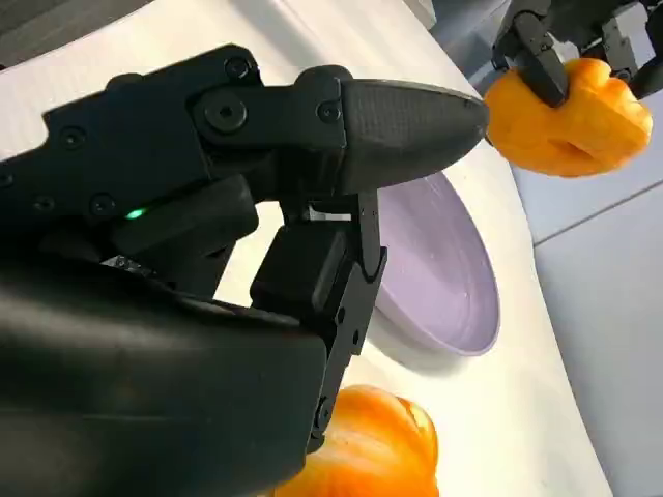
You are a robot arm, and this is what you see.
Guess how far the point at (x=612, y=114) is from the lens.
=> approx. 22.9 cm
